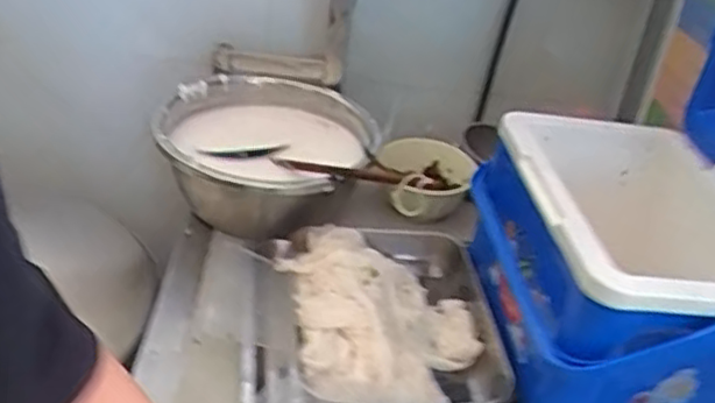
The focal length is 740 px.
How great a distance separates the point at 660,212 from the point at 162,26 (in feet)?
2.141

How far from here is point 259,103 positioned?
0.984m

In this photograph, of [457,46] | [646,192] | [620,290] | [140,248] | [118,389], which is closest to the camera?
[118,389]

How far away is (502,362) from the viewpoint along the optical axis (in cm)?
69.7

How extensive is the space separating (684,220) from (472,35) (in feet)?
1.413

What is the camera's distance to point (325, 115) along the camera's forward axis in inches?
37.56

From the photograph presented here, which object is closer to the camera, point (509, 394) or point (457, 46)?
point (509, 394)

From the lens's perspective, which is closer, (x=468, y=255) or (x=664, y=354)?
(x=664, y=354)

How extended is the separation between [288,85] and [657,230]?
1.611 feet

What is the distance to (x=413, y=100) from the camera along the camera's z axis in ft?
3.471

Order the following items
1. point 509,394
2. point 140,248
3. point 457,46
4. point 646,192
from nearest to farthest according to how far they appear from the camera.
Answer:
point 509,394, point 646,192, point 140,248, point 457,46

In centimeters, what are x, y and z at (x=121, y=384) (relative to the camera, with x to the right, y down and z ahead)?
(-12.9, 10.0, 40.4)

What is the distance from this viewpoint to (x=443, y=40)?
104.1 cm

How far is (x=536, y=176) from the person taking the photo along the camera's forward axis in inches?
25.45

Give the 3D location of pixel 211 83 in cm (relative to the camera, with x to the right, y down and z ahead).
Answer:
(-19.1, -15.4, 96.4)

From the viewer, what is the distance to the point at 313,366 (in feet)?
2.147

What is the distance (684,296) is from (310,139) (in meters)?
0.535

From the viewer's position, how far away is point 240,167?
83.1 cm

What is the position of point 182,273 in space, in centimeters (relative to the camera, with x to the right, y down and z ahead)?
(-19.4, 7.9, 81.8)

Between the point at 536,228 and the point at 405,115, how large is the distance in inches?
18.46

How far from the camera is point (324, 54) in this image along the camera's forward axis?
0.973 m

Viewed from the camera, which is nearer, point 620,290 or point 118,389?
point 118,389

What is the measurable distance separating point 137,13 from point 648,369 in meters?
0.745
